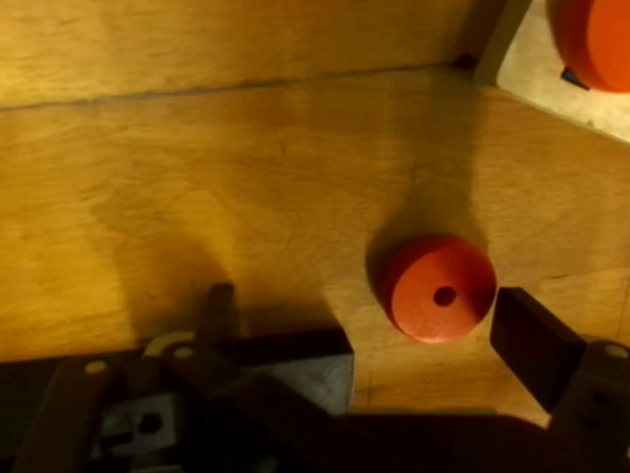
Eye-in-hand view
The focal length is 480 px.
Taking pixel (516, 96) as the reference, how far behind it is the red-orange round block near (442, 288) in depth?
Around 22 millimeters
What's the distance from my viewpoint to the narrow light-wood peg board near (540, 76)?
Around 135 millimeters
Guess how far pixel (471, 98) is from the lens.
Around 146 millimeters
Quick one: pixel (376, 20) or pixel (577, 218), which is farther out from the camera?
Pixel (577, 218)
60 millimeters: is pixel (312, 115) farther than that from the camera? Answer yes or no.
Yes
How long would a straight line from the narrow light-wood peg board near (540, 76) to the red-orange round block near (442, 288) be?
Around 68 millimeters
